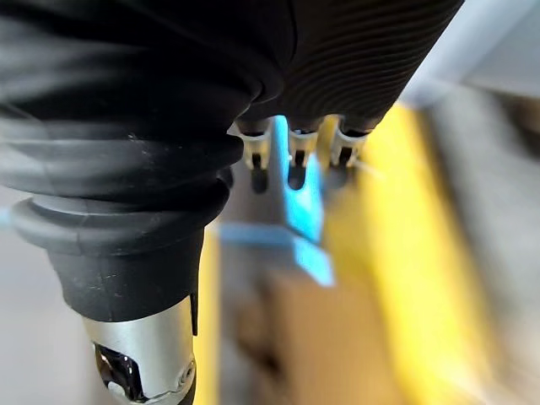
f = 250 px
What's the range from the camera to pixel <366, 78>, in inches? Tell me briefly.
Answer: Pixel <366, 78> lies at roughly 2.8 inches from the camera.
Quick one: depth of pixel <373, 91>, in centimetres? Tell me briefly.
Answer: In this image, the depth of pixel <373, 91> is roughly 7.7 centimetres.
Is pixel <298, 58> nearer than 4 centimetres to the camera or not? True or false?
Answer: false
